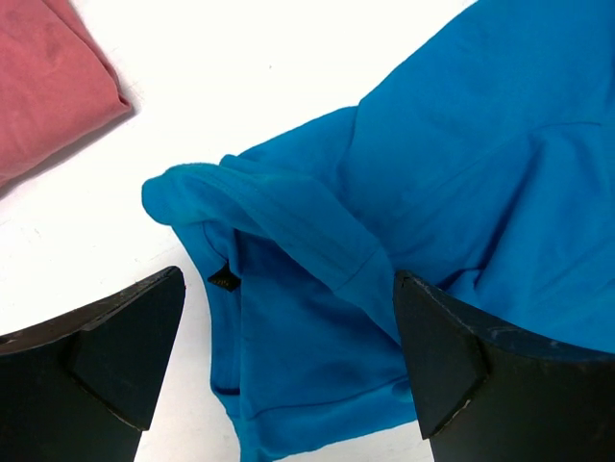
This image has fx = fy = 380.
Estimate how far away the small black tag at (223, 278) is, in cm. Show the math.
True size ~ 1.5 cm
Endpoints: (217, 271), (233, 290)
Size in the image = sqrt((233 - 217)**2 + (290 - 271)**2) = 25 px
Distance from the camera = focal length * true size / size in the image = 380 * 1.5 / 25 = 22.8 cm
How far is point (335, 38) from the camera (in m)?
0.20
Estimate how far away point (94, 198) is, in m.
0.23
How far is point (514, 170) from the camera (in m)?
0.20
